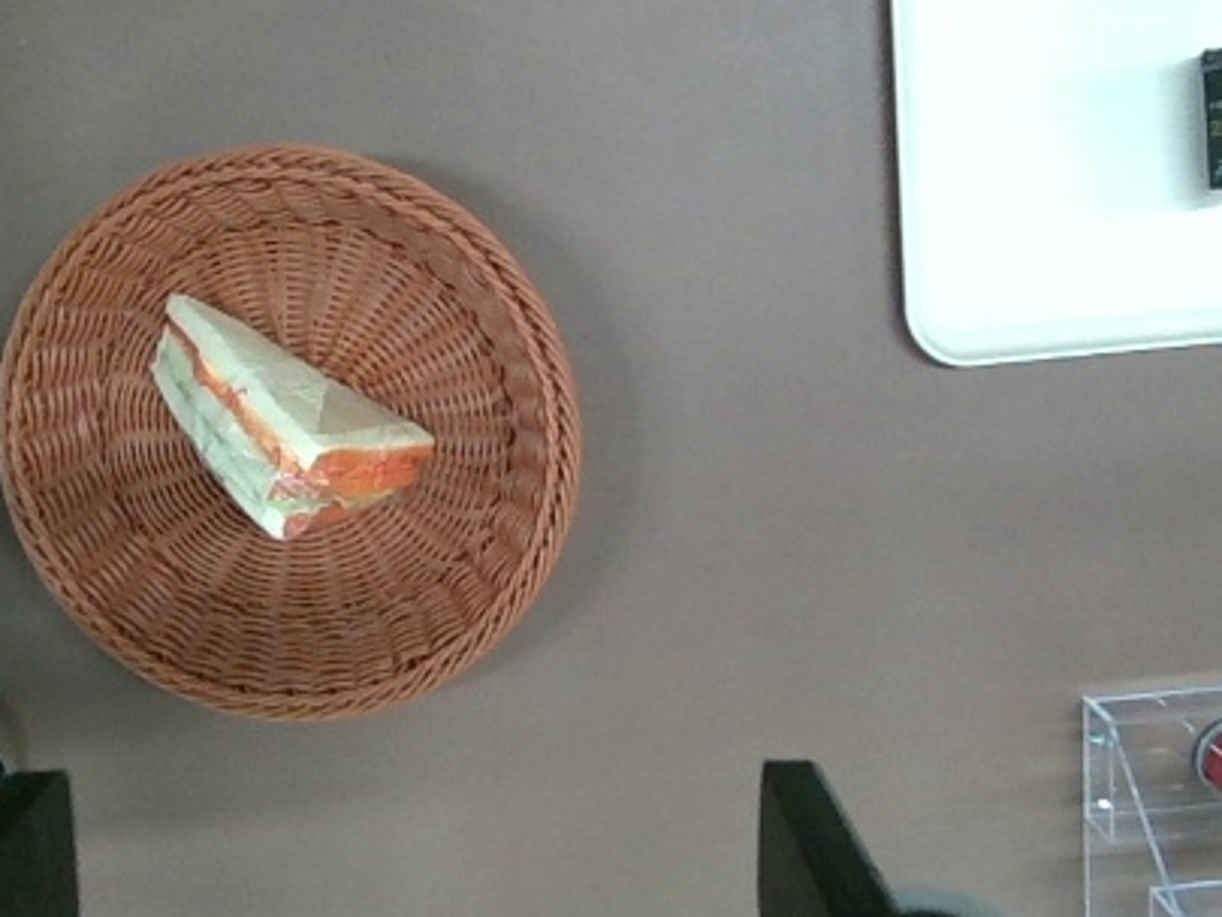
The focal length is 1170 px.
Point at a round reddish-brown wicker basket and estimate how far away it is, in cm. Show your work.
Location: (318, 245)
Endpoints: (82, 225), (496, 639)
Apparent size = sqrt((496 - 82)**2 + (639 - 225)**2) = 585 px
True size ~ 28.9 cm
Distance from the camera = focal length * true size / apparent size = 1170 * 28.9 / 585 = 57.8 cm
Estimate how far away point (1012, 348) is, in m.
0.634
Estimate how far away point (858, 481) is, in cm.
64.9
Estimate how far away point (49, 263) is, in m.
0.565
